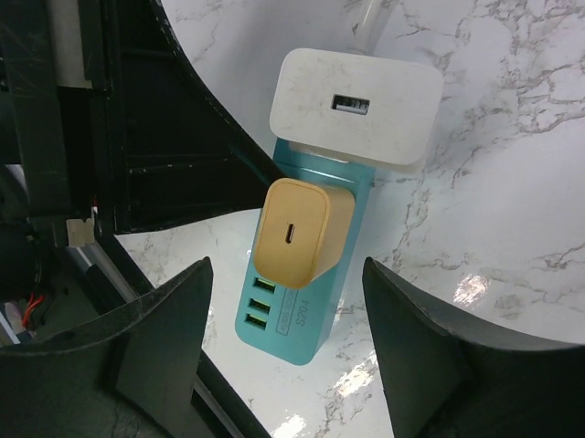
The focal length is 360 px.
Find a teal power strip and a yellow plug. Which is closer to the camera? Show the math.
Teal power strip: pixel (283, 321), depth ~ 19.2 cm
Yellow plug: pixel (305, 219), depth ~ 13.9 cm
Compare the depths: 13.9 < 19.2
Closer to the camera: yellow plug
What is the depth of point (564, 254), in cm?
17.1
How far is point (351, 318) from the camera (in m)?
0.211
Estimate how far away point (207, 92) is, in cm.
13.1
